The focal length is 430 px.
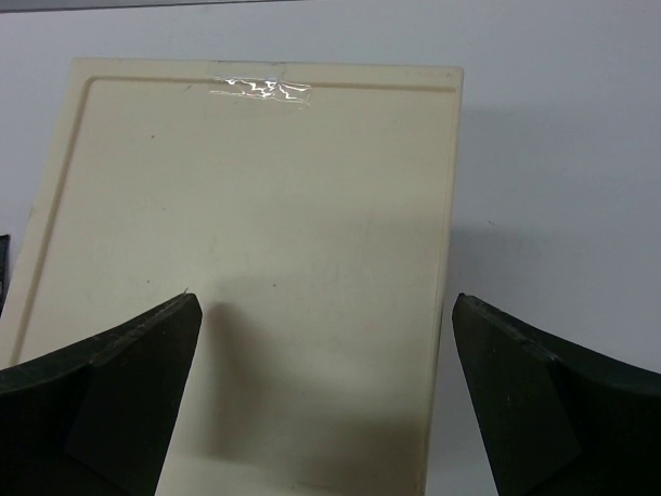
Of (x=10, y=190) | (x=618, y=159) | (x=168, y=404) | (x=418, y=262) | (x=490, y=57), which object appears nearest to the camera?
(x=168, y=404)

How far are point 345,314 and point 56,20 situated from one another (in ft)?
1.873

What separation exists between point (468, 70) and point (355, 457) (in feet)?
1.249

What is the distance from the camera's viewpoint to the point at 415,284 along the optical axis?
142 millimetres

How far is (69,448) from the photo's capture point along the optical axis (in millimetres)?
76

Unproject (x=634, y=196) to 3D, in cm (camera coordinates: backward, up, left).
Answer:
(-36.5, 4.4, -26.0)

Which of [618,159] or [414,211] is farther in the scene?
[618,159]

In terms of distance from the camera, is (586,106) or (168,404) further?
(586,106)

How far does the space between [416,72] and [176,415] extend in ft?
0.468

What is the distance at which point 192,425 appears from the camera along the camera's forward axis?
14.6 centimetres

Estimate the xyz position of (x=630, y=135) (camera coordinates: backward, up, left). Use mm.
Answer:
(-374, 99, -263)

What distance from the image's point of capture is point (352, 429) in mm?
137

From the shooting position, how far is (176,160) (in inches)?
6.55

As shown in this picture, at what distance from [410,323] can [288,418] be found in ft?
0.168

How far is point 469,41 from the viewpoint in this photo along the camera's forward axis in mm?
413

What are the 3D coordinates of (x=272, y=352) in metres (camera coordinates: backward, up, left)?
(-0.146, -0.036, 0.020)

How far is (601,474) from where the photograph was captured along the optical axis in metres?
0.069

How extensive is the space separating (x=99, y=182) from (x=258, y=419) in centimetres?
11.3

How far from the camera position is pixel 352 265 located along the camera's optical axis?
0.146 metres

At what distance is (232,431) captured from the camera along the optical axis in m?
0.144

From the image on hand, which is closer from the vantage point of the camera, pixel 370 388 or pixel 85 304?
pixel 370 388

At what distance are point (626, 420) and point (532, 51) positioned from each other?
0.426m

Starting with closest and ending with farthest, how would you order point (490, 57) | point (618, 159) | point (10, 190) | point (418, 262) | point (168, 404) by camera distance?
point (168, 404) < point (418, 262) < point (618, 159) < point (490, 57) < point (10, 190)
